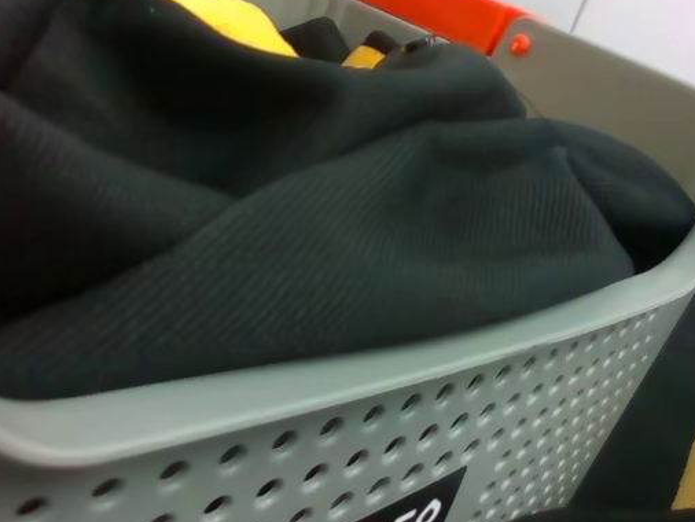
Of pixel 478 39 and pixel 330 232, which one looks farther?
pixel 478 39

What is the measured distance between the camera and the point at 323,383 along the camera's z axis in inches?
4.81

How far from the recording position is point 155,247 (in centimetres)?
11.0

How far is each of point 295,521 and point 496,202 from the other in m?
0.072

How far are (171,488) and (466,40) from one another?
0.277 m

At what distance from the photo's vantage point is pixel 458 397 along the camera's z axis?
167 mm

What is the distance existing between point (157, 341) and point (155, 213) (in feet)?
0.055

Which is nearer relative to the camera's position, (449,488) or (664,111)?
(449,488)

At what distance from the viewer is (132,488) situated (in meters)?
0.117

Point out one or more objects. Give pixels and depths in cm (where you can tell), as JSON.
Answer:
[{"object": "dark grey-black cloth", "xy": [254, 219], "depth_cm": 11.8}, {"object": "box wall", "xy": [323, 411]}]

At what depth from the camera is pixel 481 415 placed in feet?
0.596

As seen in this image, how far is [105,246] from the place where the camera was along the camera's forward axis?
10.6 cm

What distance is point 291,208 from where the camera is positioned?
0.124 meters

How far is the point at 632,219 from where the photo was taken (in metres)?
0.207

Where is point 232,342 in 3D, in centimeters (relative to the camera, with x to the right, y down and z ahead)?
(-1.6, 1.1, 11.4)

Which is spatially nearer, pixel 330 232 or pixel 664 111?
pixel 330 232

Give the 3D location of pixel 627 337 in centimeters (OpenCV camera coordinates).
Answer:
(7.5, 2.1, 22.8)
